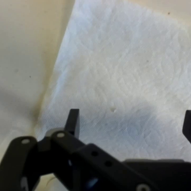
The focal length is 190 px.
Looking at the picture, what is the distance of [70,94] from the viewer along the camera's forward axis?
18.9 cm

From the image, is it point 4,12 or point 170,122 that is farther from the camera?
point 170,122

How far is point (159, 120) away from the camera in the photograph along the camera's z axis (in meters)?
0.207

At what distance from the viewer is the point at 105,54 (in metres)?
0.173

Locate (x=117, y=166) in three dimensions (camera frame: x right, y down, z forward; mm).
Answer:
(9, 30, 81)

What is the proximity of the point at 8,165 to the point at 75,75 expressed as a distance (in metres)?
0.107

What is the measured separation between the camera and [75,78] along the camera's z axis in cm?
18.2

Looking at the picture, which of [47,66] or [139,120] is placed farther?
[139,120]

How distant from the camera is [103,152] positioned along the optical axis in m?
0.091

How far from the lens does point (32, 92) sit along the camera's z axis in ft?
0.608

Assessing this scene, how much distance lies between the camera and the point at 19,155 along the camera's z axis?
95 mm

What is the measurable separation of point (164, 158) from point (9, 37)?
20.9 centimetres

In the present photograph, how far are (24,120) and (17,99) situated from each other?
0.024 meters

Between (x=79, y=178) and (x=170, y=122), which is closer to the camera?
(x=79, y=178)

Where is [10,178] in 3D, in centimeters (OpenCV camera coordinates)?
(-3.6, 3.5, 8.1)

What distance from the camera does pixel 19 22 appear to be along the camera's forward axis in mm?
158

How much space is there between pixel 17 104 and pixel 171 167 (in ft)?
0.497

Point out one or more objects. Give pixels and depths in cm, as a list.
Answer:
- sheet (132,66): 17.9 cm
